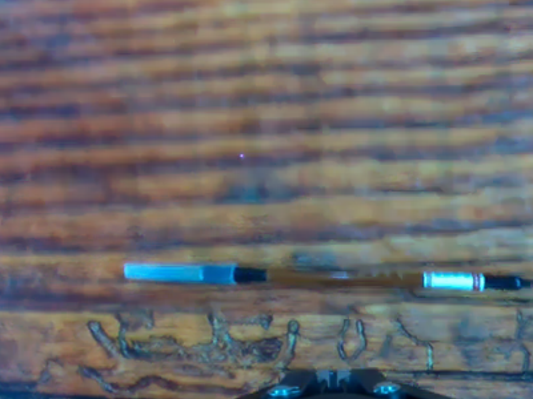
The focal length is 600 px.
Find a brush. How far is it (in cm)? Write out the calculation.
Position in the image: (151, 271)
Endpoints: (124, 271), (530, 283)
Size in pixels = sqrt((530 - 124)^2 + (283 - 271)^2) = 406 px
Physical size: about 25.5 cm
Depth = focal length * physical size / size in pixels = 600 * 25.5 / 406 = 37.7 cm
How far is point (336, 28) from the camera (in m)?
0.382
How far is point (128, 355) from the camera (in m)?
0.385
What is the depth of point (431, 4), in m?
0.378
